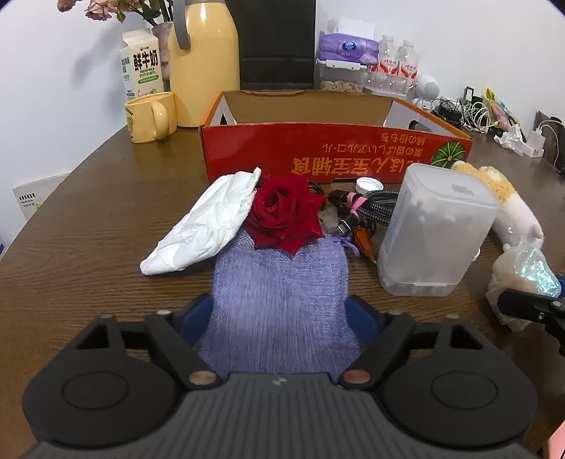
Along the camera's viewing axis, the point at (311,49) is 19 in out.
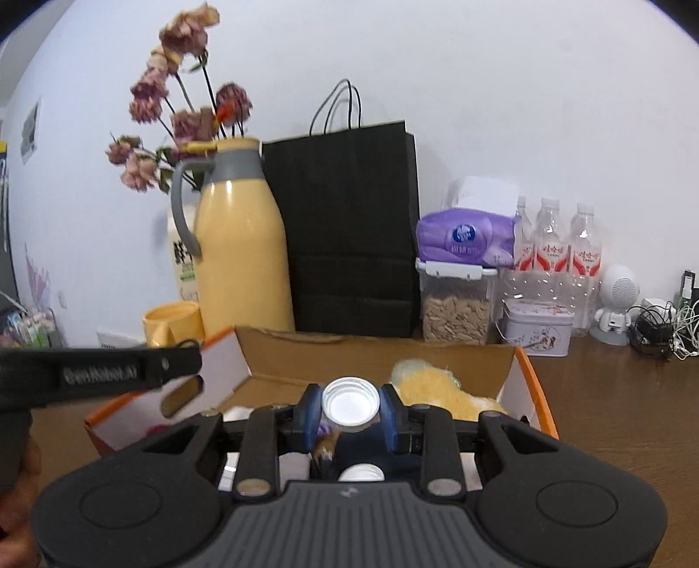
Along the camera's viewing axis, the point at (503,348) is 11 in out.
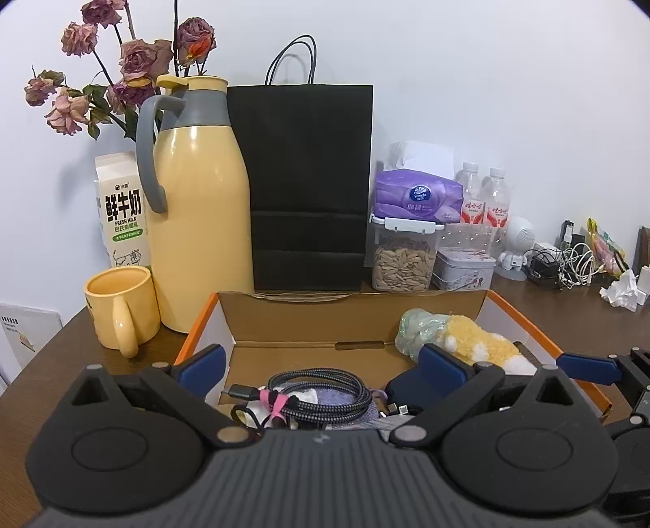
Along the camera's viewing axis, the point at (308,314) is 13 in out.
